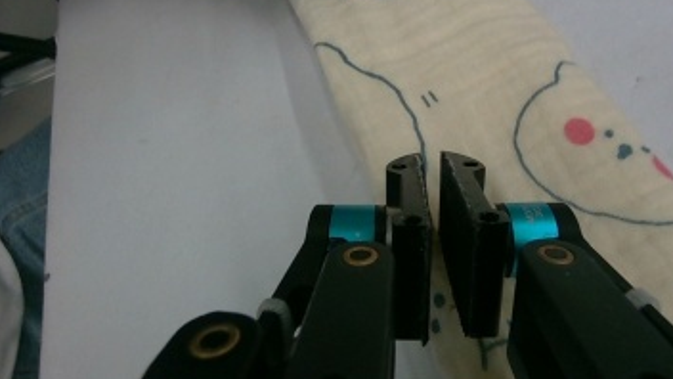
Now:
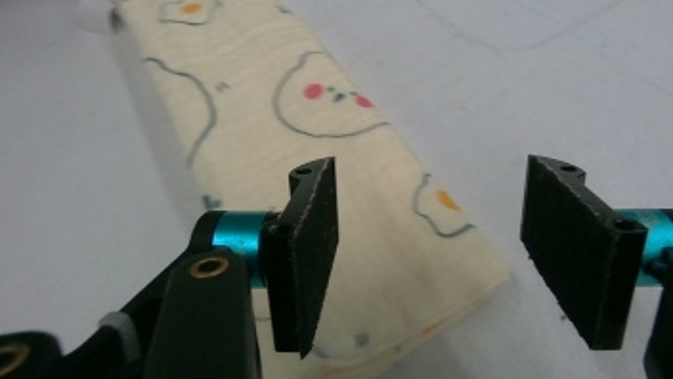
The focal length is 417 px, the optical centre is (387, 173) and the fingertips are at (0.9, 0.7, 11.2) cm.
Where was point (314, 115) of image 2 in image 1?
[584, 176]
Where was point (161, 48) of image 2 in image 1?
[341, 32]
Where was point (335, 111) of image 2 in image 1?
[621, 176]
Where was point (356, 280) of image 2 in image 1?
out of view
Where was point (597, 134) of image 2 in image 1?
out of view
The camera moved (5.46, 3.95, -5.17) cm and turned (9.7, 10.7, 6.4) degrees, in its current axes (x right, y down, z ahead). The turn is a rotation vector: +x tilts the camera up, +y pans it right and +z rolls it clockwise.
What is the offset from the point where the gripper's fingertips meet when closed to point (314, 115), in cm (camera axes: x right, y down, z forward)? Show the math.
Match in image 1: (584, 176)
Lens distortion: small
Without the rotation = (584, 176) rotated by (-9.7, -10.7, -6.4) degrees = (500, 228)
Disparity in x = 500 − 314 = 186 px
Pixels from centre = 500 − 387 = 113 px
Depth = (focal length × move right − pixels from centre × move ahead) ÷ disparity = (417 × 5.46 − 113 × (-5.17)) ÷ 186 = (2276.82 − (-584.21)) ÷ 186 = 2861.03 ÷ 186 = 15.4 cm
Right of the camera = (x − centre x) × depth ÷ focal length = (314 − 387) × 15.4 ÷ 417 = -2.7 cm
Down from the camera = (y − centre y) × depth ÷ focal length = (115 − 173) × 15.4 ÷ 417 = -2.1 cm
Offset = (right, down, depth) − fingertips = (-2.7, -2.1, 15.4) − (0.9, 0.7, 11.2) = (-3.6, -2.8, 4.2) cm
Would closing now pinch that exact spot? no
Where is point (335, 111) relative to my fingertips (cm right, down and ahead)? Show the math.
Match in image 1: (621, 176)
Lens distortion: small
Without the rotation = (621, 176) rotated by (-9.7, -10.7, -6.4) degrees = (532, 224)
Disparity in x = 532 − 335 = 197 px
Pixels from centre = 532 − 387 = 145 px
Depth = (focal length × move right − pixels from centre × move ahead) ÷ disparity = (417 × 5.46 − 145 × (-5.17)) ÷ 197 = (2276.82 − (-749.65)) ÷ 197 = 3026.47 ÷ 197 = 15.4 cm
Right of the camera = (x − centre x) × depth ÷ focal length = (335 − 387) × 15.4 ÷ 417 = -1.9 cm
Down from the camera = (y − centre y) × depth ÷ focal length = (111 − 173) × 15.4 ÷ 417 = -2.3 cm
Offset = (right, down, depth) − fingertips = (-1.9, -2.3, 15.4) − (0.9, 0.7, 11.2) = (-2.8, -3.0, 4.2) cm
Would closing now pinch that exact spot? no
